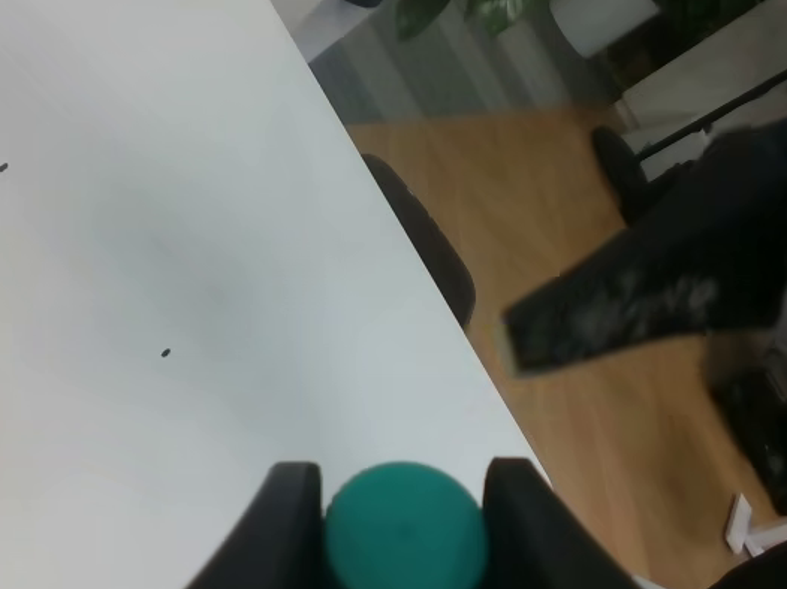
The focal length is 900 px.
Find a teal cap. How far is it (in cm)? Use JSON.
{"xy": [406, 546], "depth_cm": 10.7}
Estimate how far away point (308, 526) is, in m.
0.104
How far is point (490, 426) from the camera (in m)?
0.715
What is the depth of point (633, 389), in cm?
321.6
